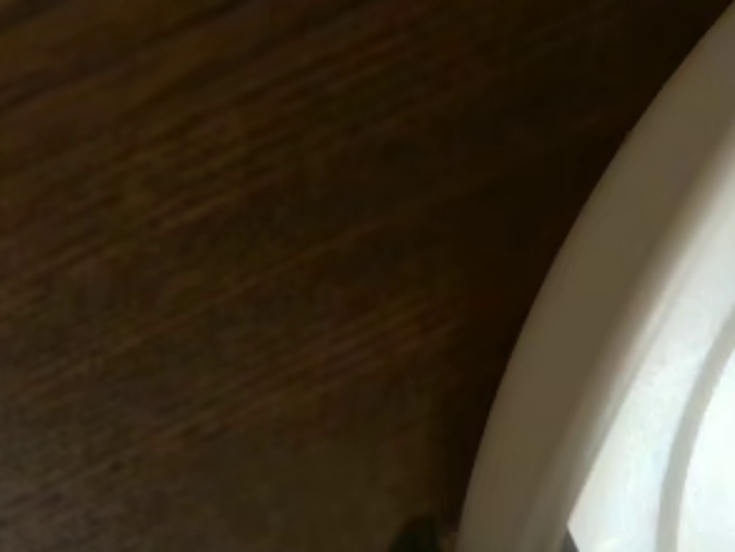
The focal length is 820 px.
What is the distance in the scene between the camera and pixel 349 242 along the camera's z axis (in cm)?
8.9

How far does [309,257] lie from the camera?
89 millimetres

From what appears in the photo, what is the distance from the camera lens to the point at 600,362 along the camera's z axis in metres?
0.089

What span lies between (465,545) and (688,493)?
3.2 cm

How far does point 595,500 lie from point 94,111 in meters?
0.069

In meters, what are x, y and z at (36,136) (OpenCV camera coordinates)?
(-0.032, -0.014, 0.082)

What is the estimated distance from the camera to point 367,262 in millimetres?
90

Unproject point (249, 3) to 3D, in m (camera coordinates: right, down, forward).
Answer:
(-0.011, -0.027, 0.081)

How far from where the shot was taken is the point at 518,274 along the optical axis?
0.305 ft

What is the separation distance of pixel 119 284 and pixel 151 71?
22 millimetres

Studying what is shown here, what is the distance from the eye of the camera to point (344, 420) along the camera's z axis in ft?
0.312

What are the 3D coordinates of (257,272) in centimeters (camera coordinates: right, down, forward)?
(-1.1, 0.0, 8.9)

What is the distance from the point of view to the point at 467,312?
0.307 feet

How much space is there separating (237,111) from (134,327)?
2.5 cm

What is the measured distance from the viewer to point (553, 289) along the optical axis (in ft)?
0.300

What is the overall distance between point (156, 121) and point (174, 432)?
34 millimetres

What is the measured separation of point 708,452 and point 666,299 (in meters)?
0.022

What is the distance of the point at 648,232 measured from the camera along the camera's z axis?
0.285 feet
